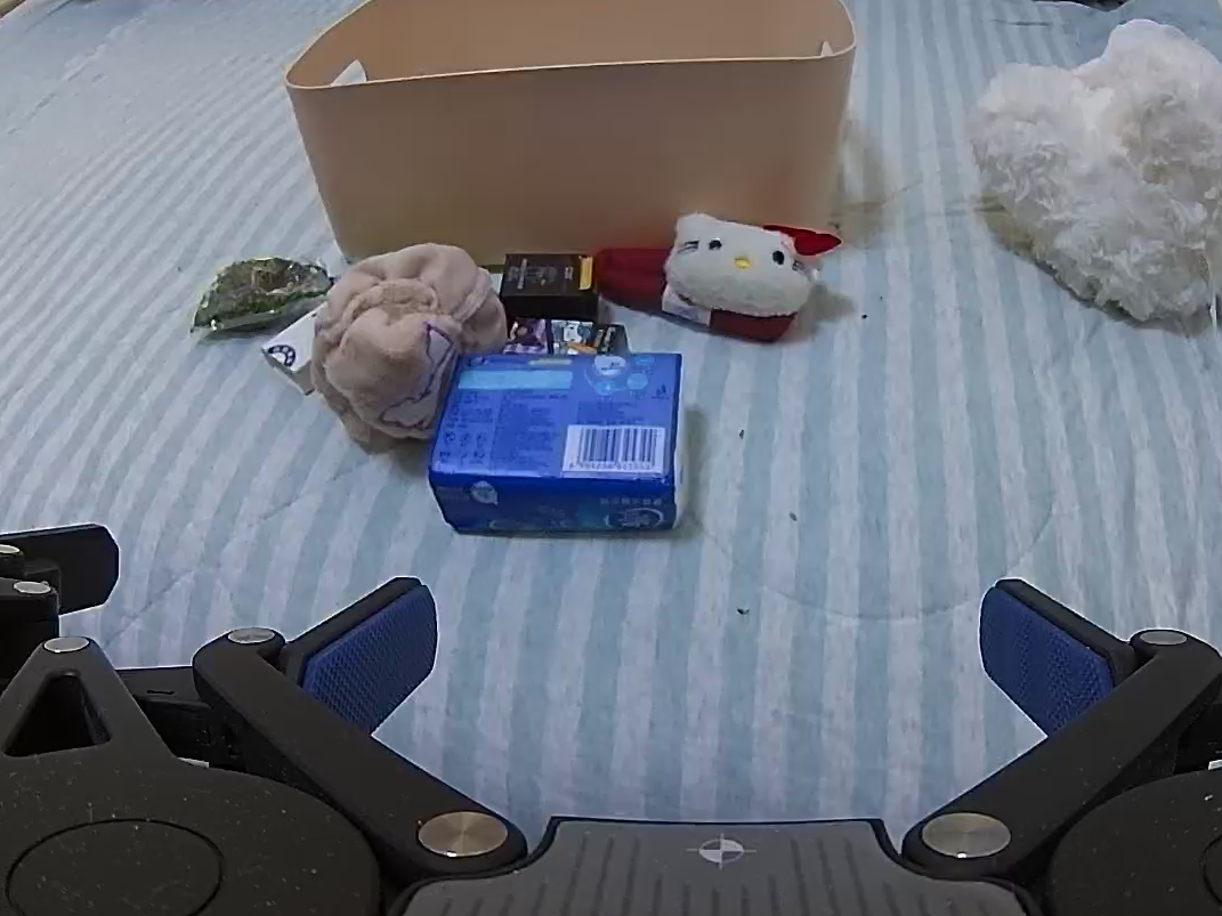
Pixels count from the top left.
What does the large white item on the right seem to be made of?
It seems to be made of fluffy, fur-like plush fabric.
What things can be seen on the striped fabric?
A tan bin, a blue package, a white cat plush with a red bow, a beige plush bundle, a green packet, some small boxes and a fluffy white item.
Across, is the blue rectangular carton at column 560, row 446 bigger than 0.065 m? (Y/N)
Y
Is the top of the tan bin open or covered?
Open
